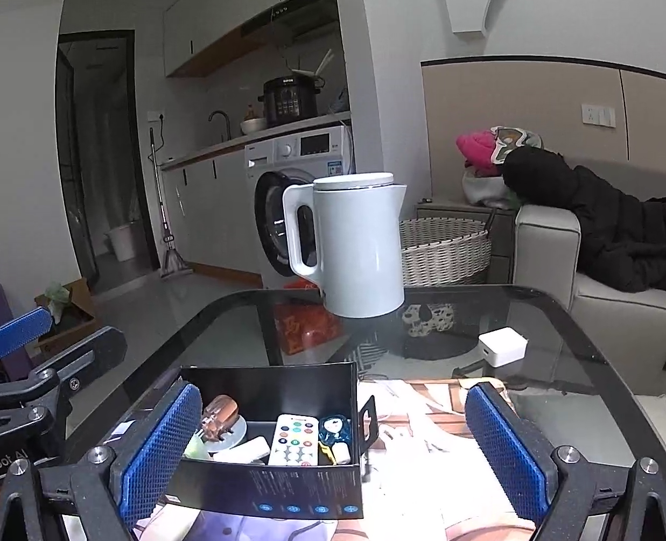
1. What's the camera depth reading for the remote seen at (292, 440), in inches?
It's roughly 10.4 in from the lens.
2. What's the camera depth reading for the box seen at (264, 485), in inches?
It's roughly 7.3 in from the lens.
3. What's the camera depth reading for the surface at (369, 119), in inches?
It's roughly 46.1 in from the lens.
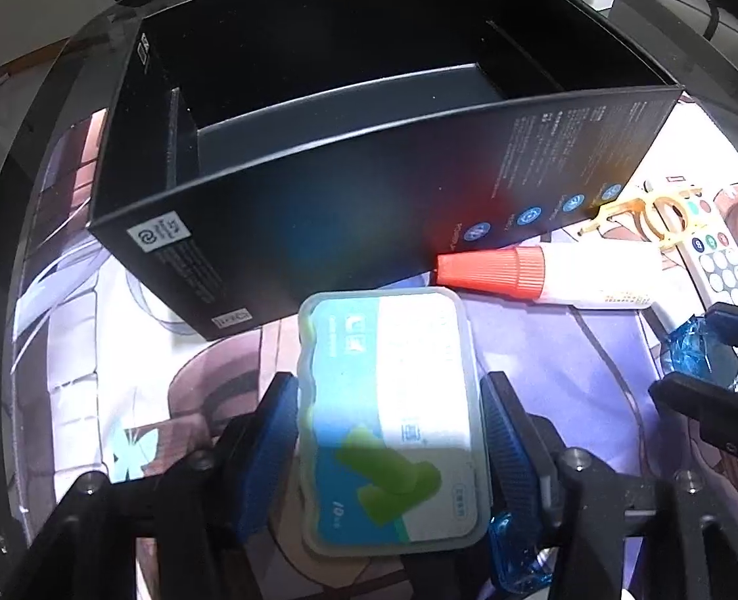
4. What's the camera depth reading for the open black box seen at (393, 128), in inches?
It's roughly 3.1 in from the lens.
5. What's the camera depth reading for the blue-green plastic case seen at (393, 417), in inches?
It's roughly 4.2 in from the lens.
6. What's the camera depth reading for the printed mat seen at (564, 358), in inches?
It's roughly 5.1 in from the lens.
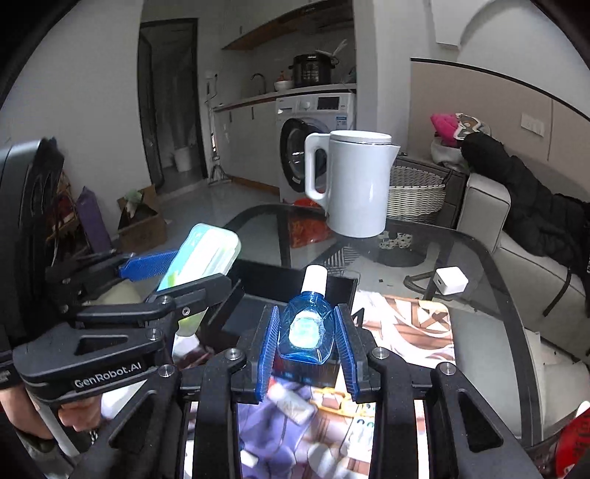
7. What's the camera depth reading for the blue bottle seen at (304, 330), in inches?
It's roughly 4.3 in from the lens.
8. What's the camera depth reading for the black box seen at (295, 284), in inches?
It's roughly 11.3 in from the lens.
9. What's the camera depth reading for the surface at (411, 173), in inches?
It's roughly 42.2 in from the lens.
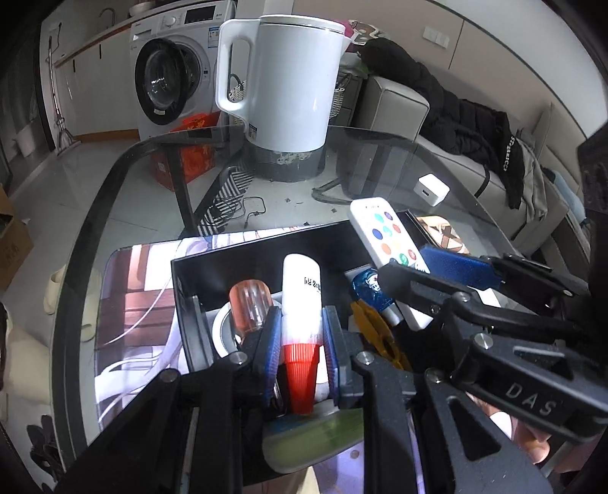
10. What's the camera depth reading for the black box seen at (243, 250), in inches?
It's roughly 5.5 in from the lens.
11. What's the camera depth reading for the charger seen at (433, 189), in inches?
It's roughly 12.4 in from the lens.
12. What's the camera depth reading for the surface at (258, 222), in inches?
It's roughly 9.7 in from the lens.
